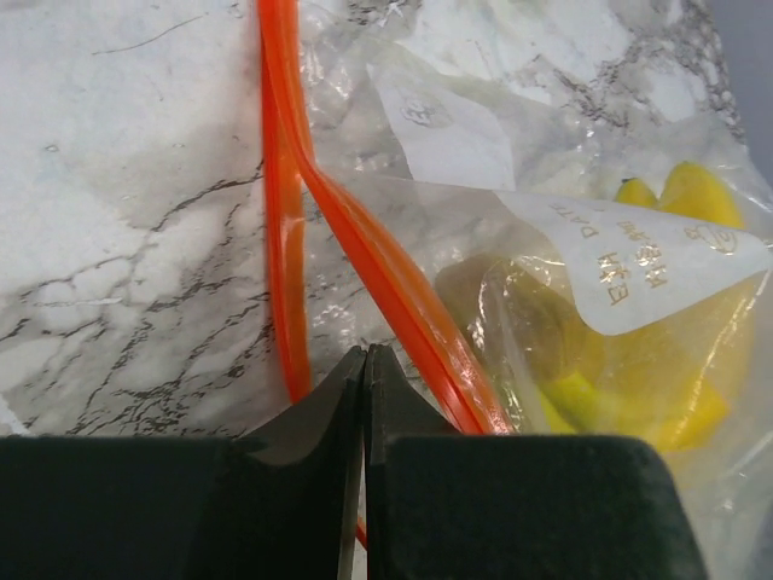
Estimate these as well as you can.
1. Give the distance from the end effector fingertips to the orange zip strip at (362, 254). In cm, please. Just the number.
3.7
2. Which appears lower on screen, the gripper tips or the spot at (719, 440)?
the spot at (719, 440)
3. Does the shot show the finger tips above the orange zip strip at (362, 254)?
no
